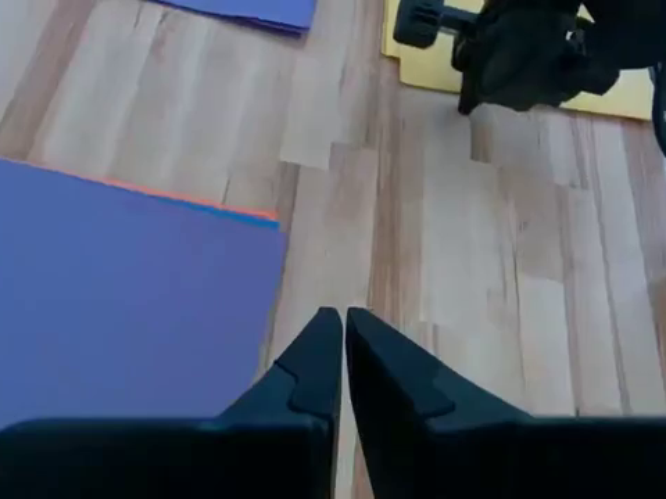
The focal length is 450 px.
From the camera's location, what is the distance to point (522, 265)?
0.40 m

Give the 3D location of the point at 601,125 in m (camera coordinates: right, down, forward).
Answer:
(0.285, -0.132, 0.494)

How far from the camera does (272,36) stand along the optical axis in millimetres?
433

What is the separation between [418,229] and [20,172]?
31.9 cm

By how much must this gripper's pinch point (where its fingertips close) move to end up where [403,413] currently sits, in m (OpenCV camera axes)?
(0.007, 0.004, -0.044)

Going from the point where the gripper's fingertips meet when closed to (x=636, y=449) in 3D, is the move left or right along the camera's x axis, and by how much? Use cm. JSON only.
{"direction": "right", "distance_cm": 2.1}

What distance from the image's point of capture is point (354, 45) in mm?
454

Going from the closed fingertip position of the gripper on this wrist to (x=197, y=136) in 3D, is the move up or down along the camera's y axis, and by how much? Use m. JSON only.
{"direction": "up", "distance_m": 0.115}

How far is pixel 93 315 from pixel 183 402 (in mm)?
87

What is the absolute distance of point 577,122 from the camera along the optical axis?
487 millimetres

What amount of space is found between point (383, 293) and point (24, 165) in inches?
11.57

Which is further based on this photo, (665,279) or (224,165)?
(665,279)

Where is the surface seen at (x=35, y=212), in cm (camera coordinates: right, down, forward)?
(-21.9, -2.7, 31.6)

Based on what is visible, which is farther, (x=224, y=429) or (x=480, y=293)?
(x=480, y=293)

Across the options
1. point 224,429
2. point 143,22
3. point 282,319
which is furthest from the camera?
point 143,22

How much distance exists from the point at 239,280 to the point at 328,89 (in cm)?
20.6

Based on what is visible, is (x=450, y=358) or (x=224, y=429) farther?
(x=450, y=358)

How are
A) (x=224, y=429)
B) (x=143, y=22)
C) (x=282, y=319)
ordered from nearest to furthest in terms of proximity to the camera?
(x=224, y=429), (x=282, y=319), (x=143, y=22)

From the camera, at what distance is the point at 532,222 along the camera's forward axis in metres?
0.42

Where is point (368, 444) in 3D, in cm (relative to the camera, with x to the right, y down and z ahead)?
(0.7, 3.7, 8.6)

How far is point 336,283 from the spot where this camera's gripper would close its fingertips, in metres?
0.24

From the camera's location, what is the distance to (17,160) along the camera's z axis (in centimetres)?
32.7

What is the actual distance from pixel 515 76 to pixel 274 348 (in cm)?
26.8

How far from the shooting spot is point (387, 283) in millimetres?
365

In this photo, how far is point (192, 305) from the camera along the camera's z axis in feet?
1.05

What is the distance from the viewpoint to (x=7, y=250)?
0.990ft

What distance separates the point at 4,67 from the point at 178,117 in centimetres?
14.6
